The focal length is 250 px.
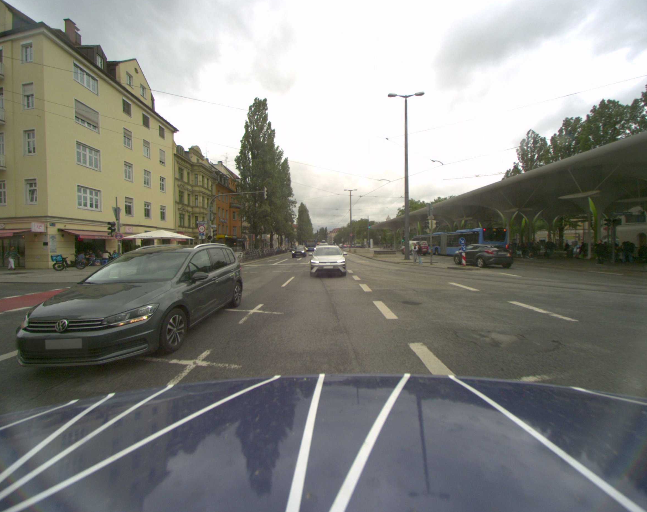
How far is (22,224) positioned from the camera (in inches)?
744

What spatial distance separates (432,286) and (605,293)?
18.4ft

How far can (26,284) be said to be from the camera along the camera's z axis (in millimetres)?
12700

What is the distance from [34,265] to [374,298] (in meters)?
25.8

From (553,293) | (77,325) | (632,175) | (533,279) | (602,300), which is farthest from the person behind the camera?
(632,175)

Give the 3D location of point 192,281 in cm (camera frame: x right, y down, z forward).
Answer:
(-247, 48, 476)

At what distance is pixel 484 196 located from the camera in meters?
24.4

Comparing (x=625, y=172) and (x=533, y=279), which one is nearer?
(x=533, y=279)

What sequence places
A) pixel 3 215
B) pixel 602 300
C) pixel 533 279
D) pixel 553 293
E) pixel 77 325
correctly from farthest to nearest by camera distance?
1. pixel 3 215
2. pixel 533 279
3. pixel 553 293
4. pixel 602 300
5. pixel 77 325

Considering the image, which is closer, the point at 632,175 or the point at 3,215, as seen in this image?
the point at 632,175

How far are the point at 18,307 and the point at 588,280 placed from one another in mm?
22128

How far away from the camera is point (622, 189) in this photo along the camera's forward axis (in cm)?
2125

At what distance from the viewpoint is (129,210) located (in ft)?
87.8

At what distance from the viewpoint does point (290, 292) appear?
9.09m

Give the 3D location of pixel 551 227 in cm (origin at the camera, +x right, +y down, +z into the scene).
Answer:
(3964, -498, 4384)

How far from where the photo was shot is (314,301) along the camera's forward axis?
762cm

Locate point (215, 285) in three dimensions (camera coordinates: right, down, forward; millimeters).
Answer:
(-2181, 588, 5092)

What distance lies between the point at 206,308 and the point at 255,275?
10.2 metres

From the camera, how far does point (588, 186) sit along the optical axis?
2176cm

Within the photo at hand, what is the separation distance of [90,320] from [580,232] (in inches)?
3742

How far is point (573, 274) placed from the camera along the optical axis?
47.1ft

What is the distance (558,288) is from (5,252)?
3516 centimetres

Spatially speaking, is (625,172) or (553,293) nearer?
(553,293)
